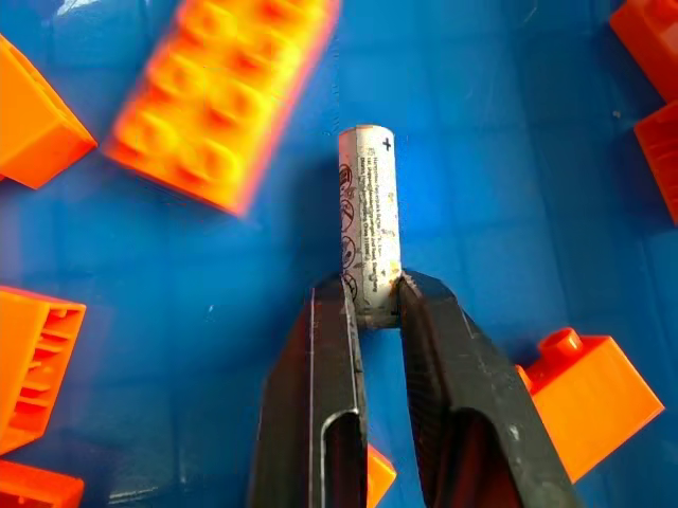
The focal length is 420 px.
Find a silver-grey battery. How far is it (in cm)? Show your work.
Location: (369, 238)
Endpoints: (367, 125), (374, 327)
Size in pixels = √((374 - 367)² + (327 - 125)²) = 202 px
Real size ≈ 4.6 cm
Depth = focal length · real size / size in pixels = 420 · 4.6 / 202 = 9.6 cm
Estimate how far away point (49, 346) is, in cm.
9.0
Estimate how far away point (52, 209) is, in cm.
10.3
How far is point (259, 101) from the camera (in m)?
0.10
